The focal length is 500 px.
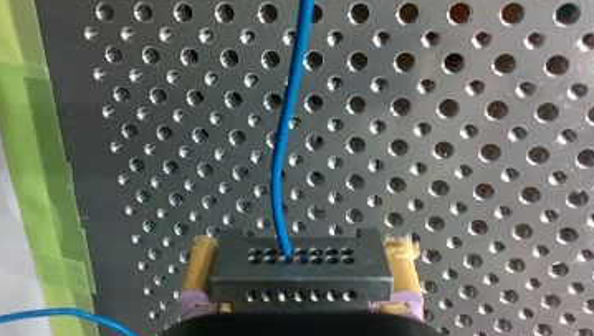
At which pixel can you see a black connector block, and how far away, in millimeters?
(303, 268), 118 millimeters

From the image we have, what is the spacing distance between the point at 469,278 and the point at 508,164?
6.7 centimetres

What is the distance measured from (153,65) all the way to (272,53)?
0.060 metres

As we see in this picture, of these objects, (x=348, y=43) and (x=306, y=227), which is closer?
(x=348, y=43)

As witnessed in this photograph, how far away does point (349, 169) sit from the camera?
9.69 inches

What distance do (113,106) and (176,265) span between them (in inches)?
4.02

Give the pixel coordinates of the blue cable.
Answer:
[287, 120]

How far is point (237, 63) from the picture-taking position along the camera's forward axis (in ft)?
0.772

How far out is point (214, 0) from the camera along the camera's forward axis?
0.225 metres

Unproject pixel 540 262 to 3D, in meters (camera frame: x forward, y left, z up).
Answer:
(0.245, -0.120, -0.046)

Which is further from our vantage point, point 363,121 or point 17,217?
point 17,217

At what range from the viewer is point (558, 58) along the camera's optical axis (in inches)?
8.07

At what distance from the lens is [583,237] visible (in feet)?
0.770

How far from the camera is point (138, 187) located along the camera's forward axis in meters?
0.281

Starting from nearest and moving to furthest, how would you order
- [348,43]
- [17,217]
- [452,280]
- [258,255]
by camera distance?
[258,255] → [348,43] → [452,280] → [17,217]

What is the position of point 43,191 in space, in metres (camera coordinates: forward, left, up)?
(0.299, 0.151, -0.014)

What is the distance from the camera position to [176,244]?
0.964ft

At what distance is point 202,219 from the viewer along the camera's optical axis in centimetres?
28.1

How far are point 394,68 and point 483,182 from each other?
0.069 m
